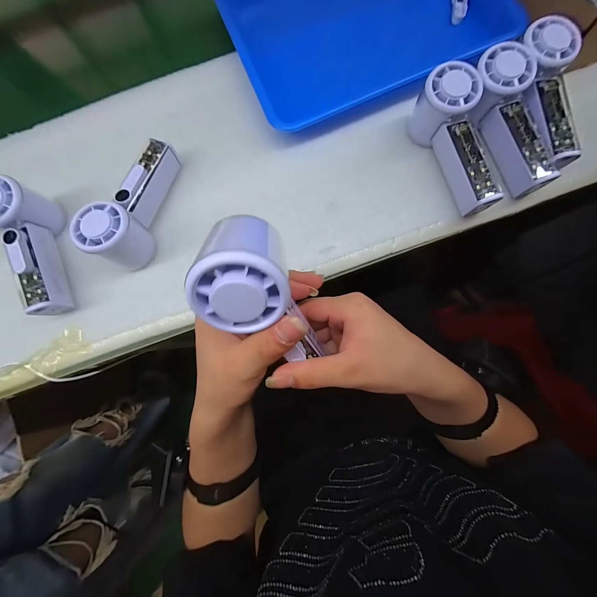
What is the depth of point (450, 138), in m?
0.255
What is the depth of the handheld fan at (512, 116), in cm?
28.0
